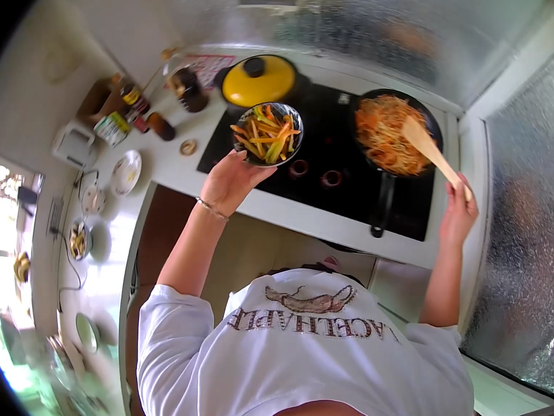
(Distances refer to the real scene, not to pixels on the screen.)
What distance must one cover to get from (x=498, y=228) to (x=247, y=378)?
0.591 m

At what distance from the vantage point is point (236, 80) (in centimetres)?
47.9

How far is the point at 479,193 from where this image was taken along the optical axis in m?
0.419

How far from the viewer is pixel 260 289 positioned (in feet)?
1.125

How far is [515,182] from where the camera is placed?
0.943 feet

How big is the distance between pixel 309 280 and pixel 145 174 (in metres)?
0.655

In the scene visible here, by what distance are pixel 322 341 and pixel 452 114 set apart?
0.847 metres

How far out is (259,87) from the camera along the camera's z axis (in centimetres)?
47.2

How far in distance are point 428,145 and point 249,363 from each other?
44.3 centimetres

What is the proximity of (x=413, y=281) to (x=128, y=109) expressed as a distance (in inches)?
49.69

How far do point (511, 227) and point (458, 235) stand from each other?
0.211m

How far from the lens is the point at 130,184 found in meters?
0.677

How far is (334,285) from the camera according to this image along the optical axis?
0.386m

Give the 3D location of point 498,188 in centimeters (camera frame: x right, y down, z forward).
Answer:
(55.9, -5.5, 35.2)

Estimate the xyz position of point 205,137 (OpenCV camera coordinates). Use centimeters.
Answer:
(-23.8, -22.6, 67.4)

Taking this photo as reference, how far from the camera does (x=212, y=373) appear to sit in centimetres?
16.4

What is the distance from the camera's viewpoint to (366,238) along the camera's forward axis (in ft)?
1.847

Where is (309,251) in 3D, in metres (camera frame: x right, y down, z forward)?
(0.193, 0.260, 1.320)
